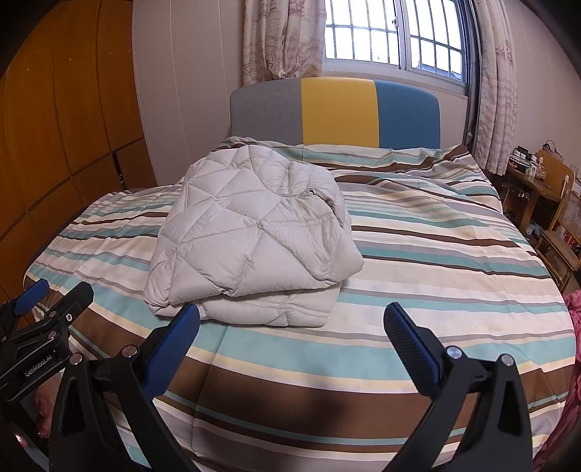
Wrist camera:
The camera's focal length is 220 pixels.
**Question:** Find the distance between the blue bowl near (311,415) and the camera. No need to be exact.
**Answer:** I can't answer that: there isn't a blue bowl in the photo.

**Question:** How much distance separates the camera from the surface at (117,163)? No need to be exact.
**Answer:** 118 cm

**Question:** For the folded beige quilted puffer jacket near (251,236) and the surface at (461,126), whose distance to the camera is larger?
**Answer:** the surface at (461,126)

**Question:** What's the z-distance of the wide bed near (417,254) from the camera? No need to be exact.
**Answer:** 35 cm

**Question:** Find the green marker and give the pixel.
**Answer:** I don't see a green marker.

